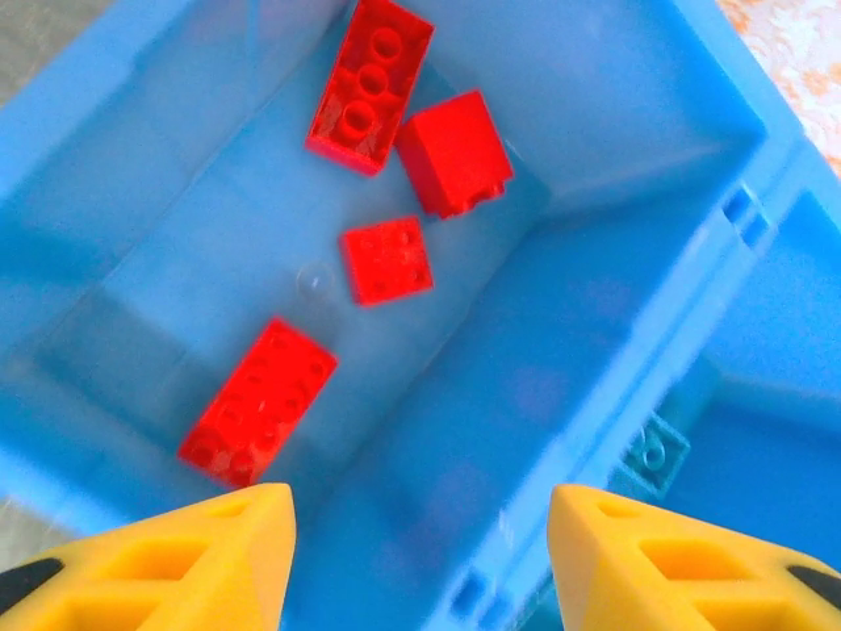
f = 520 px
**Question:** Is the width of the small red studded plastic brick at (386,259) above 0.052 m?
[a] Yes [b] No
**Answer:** b

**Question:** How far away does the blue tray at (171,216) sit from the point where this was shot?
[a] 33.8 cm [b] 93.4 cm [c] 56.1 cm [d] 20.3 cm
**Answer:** d

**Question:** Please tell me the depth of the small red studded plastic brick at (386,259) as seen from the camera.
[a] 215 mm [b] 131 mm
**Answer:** a

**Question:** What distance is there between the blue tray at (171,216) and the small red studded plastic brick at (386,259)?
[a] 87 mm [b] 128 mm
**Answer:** a

